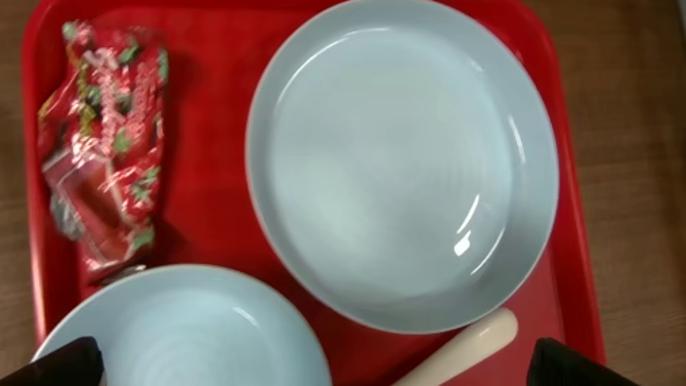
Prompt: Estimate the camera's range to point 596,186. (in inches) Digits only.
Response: 12.1

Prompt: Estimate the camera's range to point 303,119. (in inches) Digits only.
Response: 9.4

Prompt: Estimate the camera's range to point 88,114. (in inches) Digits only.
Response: 7.7

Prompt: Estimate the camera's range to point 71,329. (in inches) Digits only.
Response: 6.2

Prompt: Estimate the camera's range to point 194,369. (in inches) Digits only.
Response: 8.1

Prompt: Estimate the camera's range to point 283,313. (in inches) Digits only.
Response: 7.3

